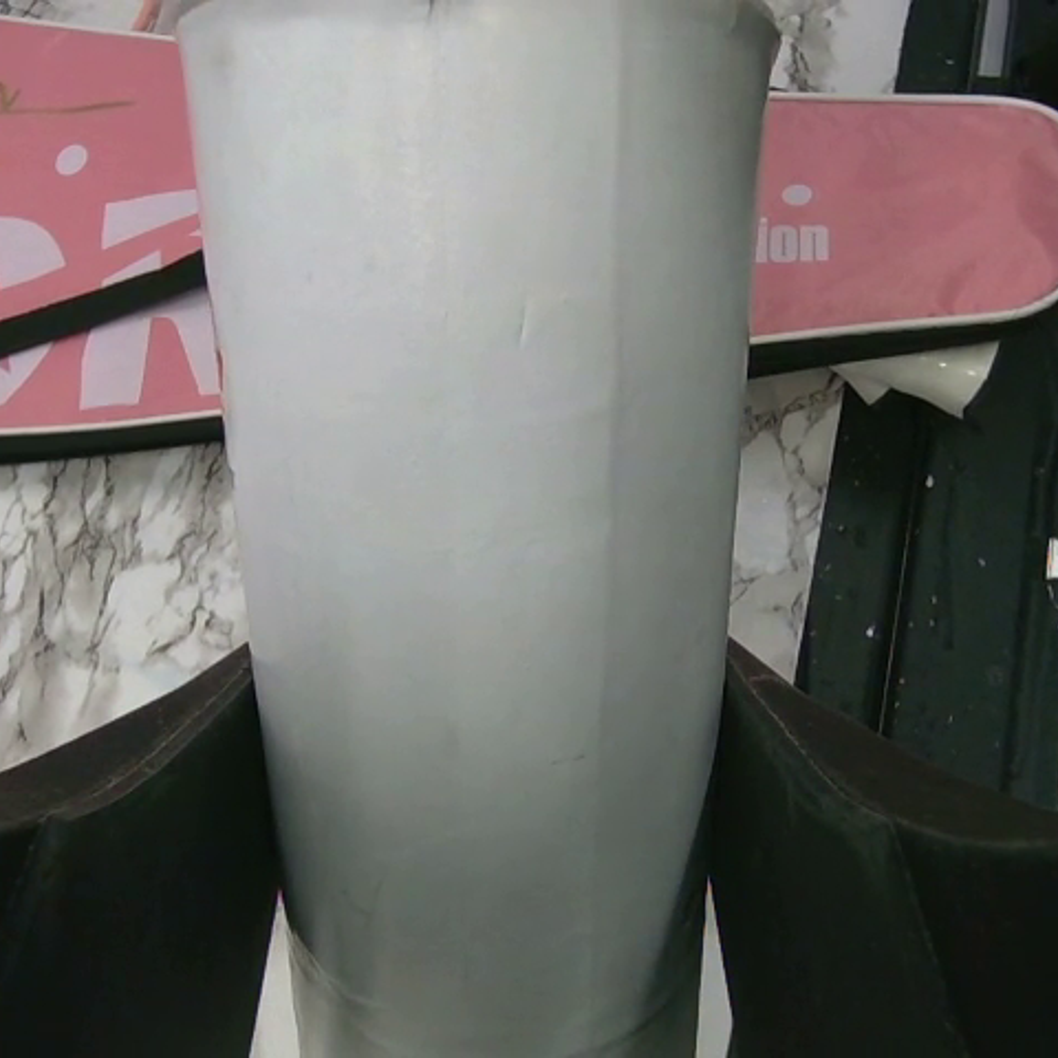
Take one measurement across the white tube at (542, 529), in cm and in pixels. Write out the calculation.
Actual size: about 5.4 cm
Endpoints: (239, 529), (730, 529)
Apparent size = 730 - 239 = 491 px
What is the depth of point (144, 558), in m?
0.358
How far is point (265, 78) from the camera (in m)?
0.074
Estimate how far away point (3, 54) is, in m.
0.406
